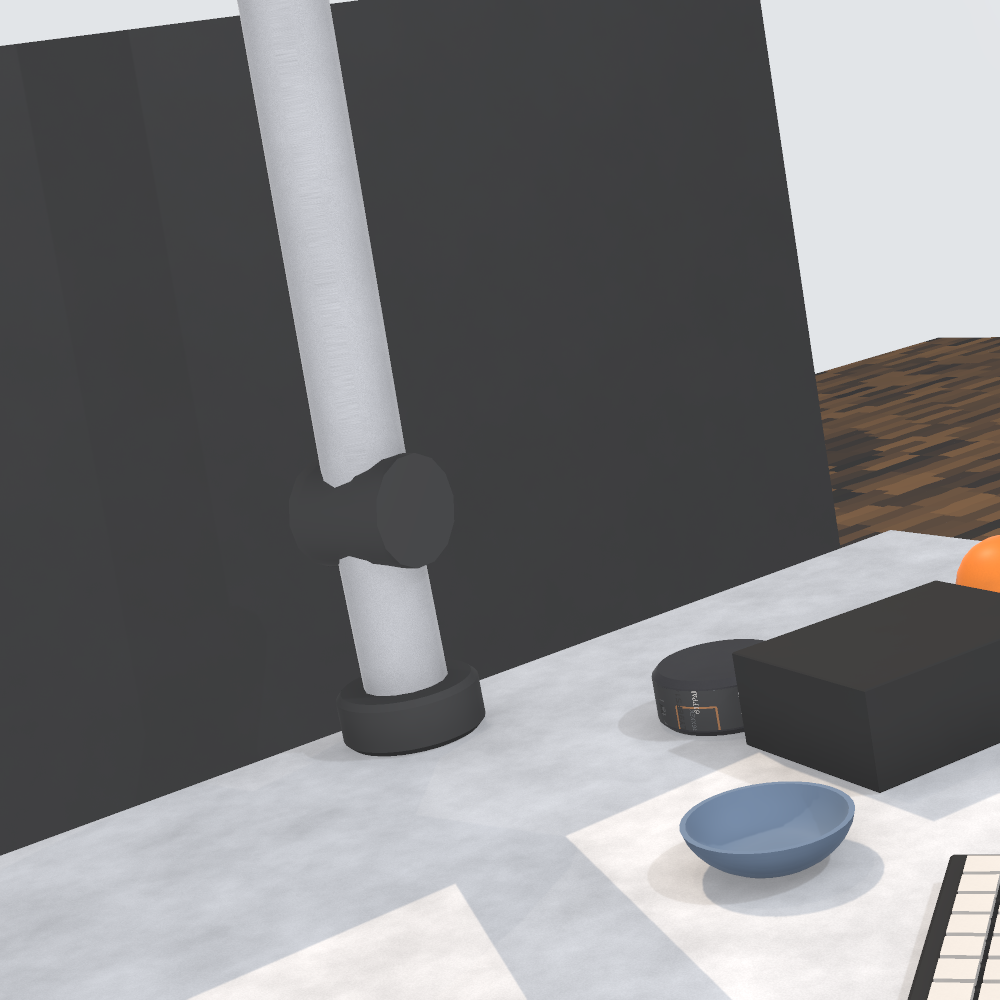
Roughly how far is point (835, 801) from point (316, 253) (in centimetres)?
45.7

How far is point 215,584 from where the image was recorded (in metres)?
1.201

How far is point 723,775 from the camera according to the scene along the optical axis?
0.971 meters

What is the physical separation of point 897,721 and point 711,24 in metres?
0.696

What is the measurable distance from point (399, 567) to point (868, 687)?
12.90 inches

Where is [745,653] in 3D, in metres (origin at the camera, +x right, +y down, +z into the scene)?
(0.140, 0.088, 0.991)

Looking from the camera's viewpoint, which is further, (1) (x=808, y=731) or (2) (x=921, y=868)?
(1) (x=808, y=731)

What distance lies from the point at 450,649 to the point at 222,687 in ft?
0.605

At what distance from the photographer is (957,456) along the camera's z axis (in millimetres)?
4878

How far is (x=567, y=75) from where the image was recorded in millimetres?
1323

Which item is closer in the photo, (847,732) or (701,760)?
(847,732)

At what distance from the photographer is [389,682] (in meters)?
1.110

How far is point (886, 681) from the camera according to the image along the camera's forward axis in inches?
35.52

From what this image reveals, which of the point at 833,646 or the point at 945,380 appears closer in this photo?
the point at 833,646

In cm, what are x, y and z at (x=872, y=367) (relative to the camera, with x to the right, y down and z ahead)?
(143.2, -50.9, 665.8)

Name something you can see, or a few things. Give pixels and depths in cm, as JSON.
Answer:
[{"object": "bowl", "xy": [768, 827], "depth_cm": 87.6}]

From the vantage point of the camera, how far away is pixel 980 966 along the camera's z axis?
687 mm

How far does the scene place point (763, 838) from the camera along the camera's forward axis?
0.868 metres
